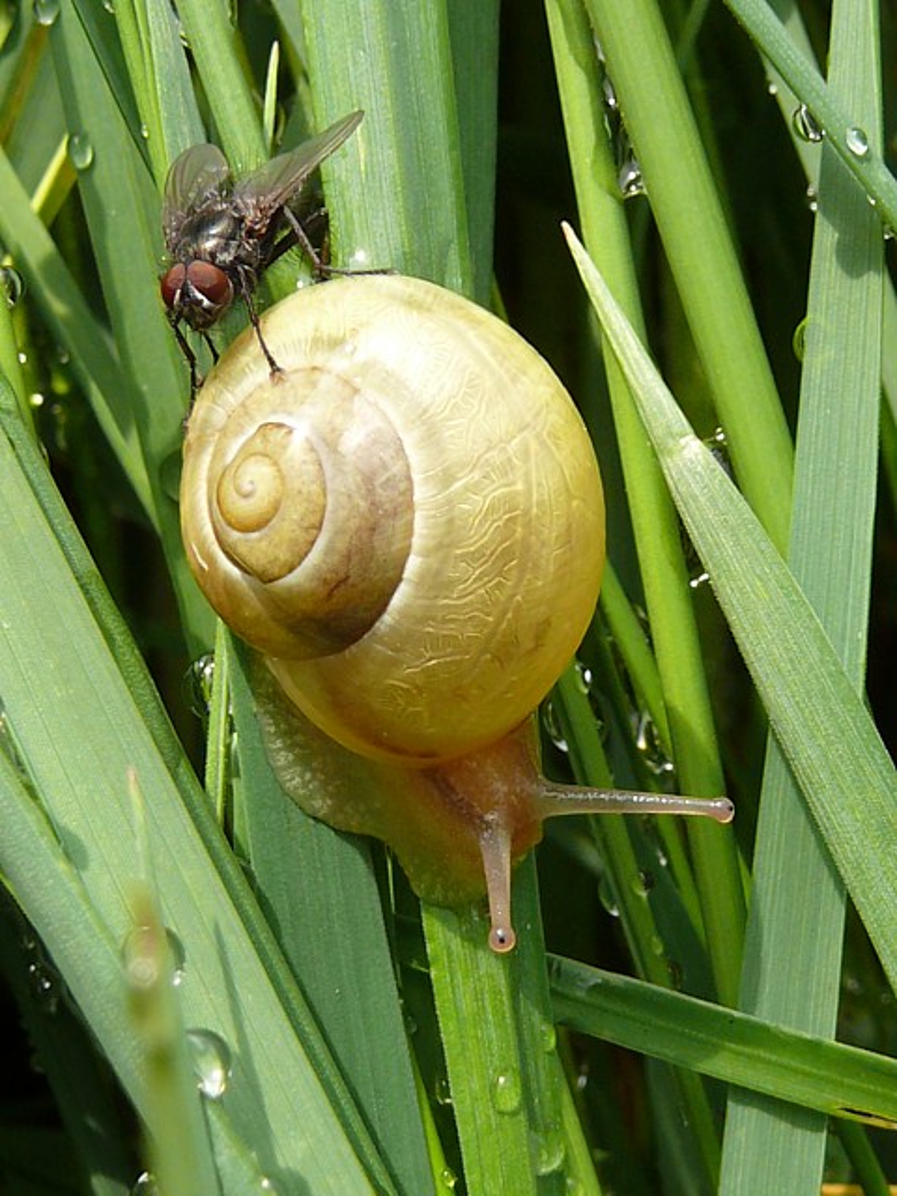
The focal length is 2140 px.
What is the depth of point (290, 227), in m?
0.08
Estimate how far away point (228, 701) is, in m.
0.08
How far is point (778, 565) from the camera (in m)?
0.08
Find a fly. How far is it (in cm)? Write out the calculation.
Pixel: (236, 232)
Endpoints: (172, 326), (352, 113)
Size in pixels = sqrt((352 - 172)^2 + (326 - 113)^2) = 279 px
Real size ≈ 1.1 cm
Distance from the camera = focal length * real size / size in pixels = 2140 * 1.1 / 279 = 8.4 cm
